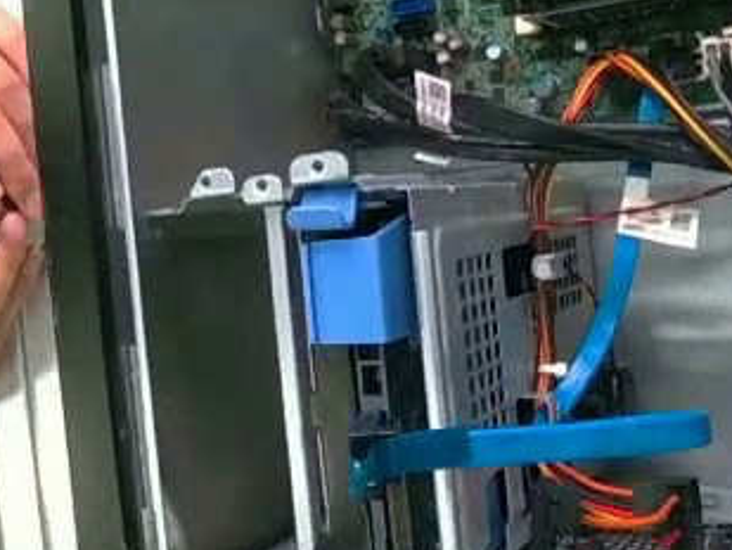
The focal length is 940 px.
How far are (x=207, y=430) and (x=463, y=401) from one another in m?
0.085

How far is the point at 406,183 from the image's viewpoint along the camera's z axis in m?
0.241

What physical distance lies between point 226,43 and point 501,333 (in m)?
0.132

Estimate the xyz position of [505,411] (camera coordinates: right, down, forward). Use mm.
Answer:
(41, 39, 275)

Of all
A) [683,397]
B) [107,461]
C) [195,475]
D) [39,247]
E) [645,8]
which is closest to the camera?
[107,461]

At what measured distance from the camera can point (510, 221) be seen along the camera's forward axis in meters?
0.286

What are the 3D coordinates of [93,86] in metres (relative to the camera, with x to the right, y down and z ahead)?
(-0.073, -0.051, 0.254)

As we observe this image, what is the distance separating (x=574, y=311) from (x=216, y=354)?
119 mm

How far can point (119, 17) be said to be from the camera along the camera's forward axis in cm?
25.5

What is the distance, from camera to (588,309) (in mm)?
327

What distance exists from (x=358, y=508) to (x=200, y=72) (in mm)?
141

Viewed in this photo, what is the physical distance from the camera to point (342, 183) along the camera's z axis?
23.2 centimetres

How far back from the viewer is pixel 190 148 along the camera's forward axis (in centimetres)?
28.6

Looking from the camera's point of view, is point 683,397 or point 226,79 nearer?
point 226,79

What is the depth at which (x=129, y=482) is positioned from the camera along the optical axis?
26.1cm

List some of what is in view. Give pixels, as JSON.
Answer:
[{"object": "blue wire", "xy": [546, 442]}]

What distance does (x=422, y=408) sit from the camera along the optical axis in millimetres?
242

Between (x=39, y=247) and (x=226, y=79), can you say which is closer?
(x=226, y=79)
